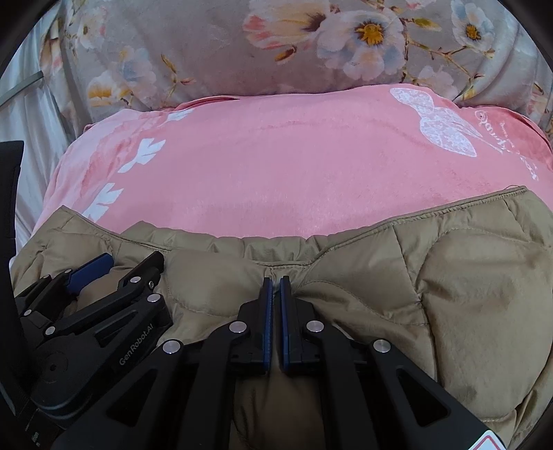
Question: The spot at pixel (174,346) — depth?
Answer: 6 centimetres

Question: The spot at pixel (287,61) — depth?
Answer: 37 centimetres

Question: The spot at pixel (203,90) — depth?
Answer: 46 centimetres

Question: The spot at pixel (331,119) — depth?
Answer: 30 centimetres

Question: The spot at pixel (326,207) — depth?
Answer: 20 centimetres

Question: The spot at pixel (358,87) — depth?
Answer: 42 centimetres

